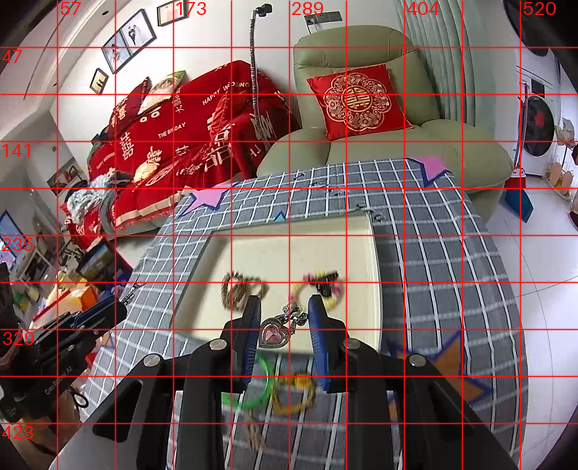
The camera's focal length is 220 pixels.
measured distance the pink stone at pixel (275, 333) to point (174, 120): 1.86 metres
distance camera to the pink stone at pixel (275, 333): 0.12 metres
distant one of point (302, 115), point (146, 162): point (146, 162)
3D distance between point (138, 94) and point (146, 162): 0.70 metres
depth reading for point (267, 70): 1.25 metres
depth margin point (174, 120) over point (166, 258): 0.93 metres
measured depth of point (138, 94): 1.32 metres
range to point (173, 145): 1.50 metres
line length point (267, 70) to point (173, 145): 0.94 metres
